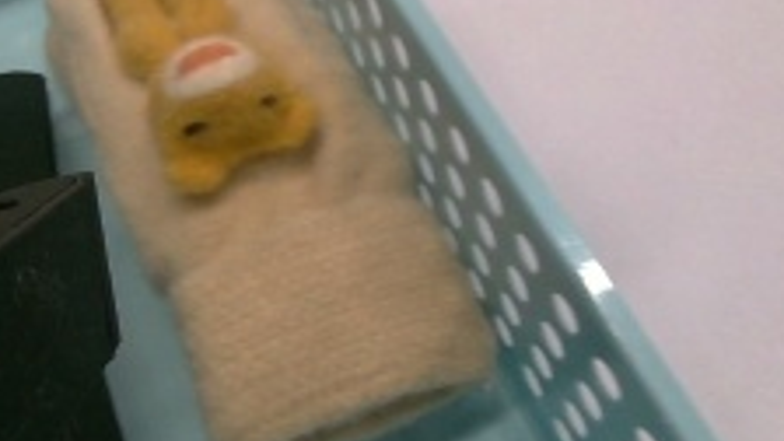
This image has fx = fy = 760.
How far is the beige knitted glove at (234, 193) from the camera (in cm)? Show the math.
Actual span ~ 7.2 cm
Opposite edges: (135, 237), (389, 127)
Span in the image = sqrt((389 - 135)**2 + (237 - 127)**2) = 277 px
Depth = focal length * actual span / span in the image = 760 * 7.2 / 277 = 19.8 cm
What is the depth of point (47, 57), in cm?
26.1
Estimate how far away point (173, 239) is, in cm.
19.0
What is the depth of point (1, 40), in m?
0.272
